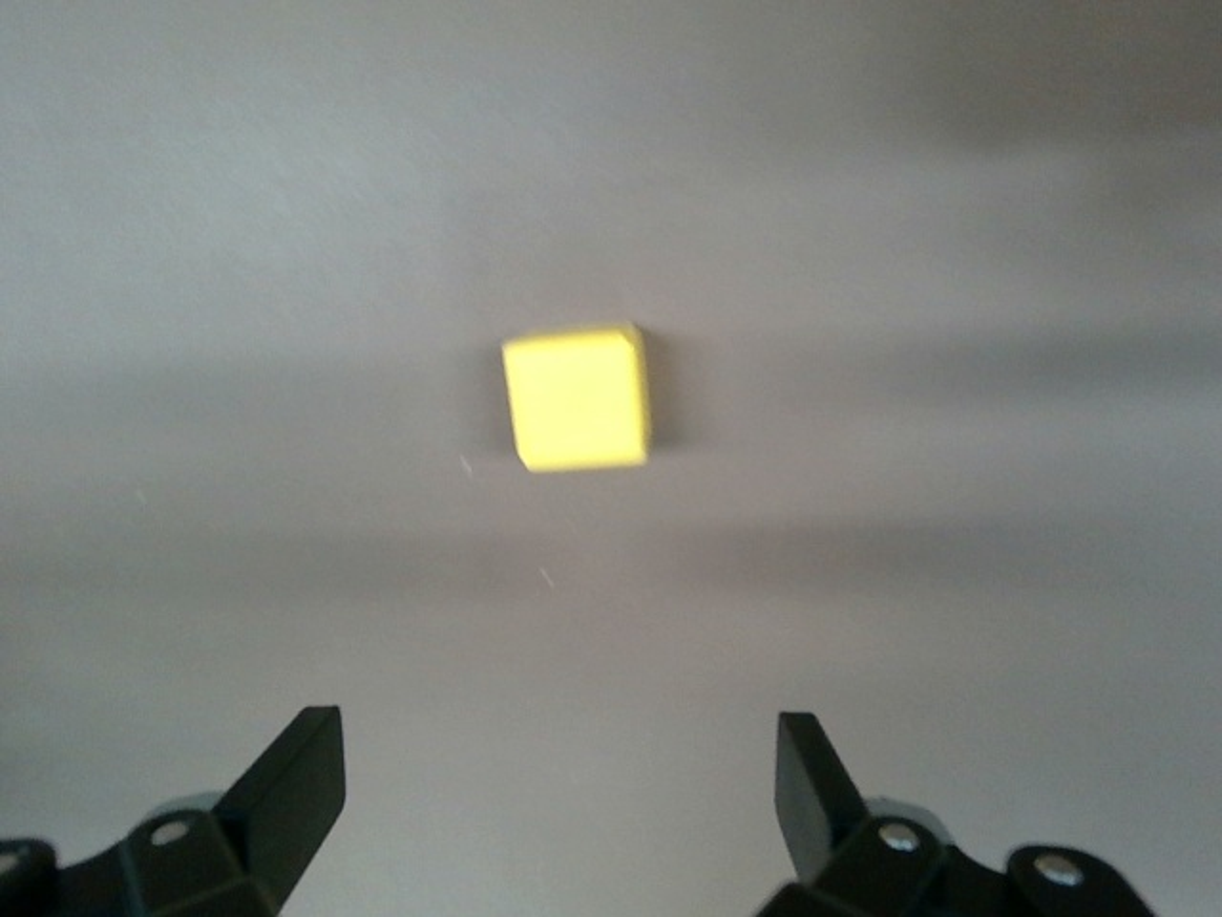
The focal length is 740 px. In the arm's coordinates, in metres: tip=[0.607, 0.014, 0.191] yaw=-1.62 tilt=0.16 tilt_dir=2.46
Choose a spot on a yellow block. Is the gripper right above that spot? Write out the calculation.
Yellow block: at (579, 392)
Where the gripper would land: (629, 486)
Offset right in the image: about -0.015 m
Offset up in the image: about 0.053 m
Image right, in the arm's axes = (cos(yaw), sin(yaw)) = (cos(-1.62), sin(-1.62)) = (-0.049, -0.999)
Image up, in the arm's axes = (-sin(yaw), cos(yaw)) = (0.999, -0.049)
Move = offset right * image right + offset up * image up = -0.015 * (-0.049, -0.999) + 0.053 * (0.999, -0.049) = (0.054, 0.012) m
New position = tip + move = (0.607, 0.014) + (0.054, 0.012) = (0.661, 0.026) m
Distance to move = sqrt(0.054^2 + 0.012^2) = 0.055 m
Lined up (within 0.02 m)? 0.055 >= 0.02, so no
